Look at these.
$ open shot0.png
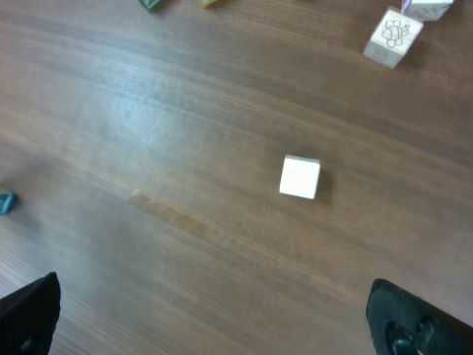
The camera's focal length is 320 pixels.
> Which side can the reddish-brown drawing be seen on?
right
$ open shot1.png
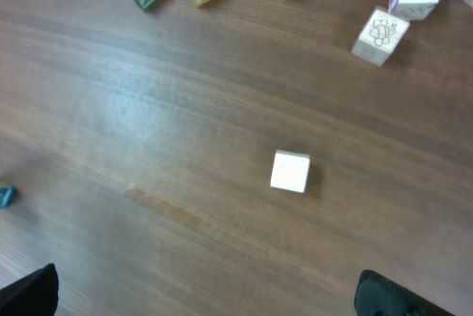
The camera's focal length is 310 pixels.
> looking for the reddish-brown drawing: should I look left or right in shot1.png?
right
